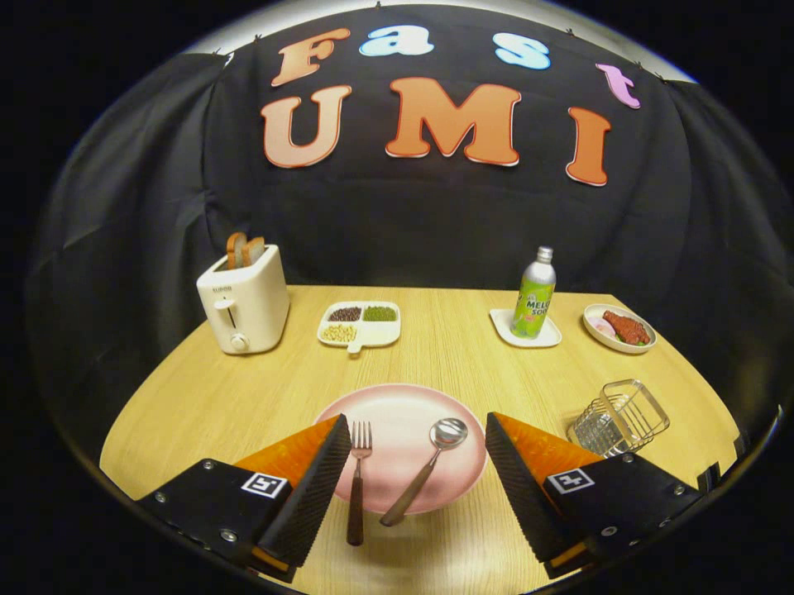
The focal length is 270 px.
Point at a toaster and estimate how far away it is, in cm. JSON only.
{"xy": [244, 308], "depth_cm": 36.0}
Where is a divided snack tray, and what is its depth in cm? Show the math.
Position in the image: (361, 324)
Opposite edges: (318, 327), (400, 327)
Apparent span = 400 − 318 = 82 px
Real span ≈ 15.5 cm
Depth = focal length × real span / apparent span = 270 × 15.5 / 82 = 51.0 cm
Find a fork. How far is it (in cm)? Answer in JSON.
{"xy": [357, 483], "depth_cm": 21.0}
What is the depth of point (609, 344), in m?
0.432
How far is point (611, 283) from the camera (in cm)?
75.0
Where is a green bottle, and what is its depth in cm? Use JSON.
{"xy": [535, 296], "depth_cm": 43.1}
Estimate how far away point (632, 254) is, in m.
0.687
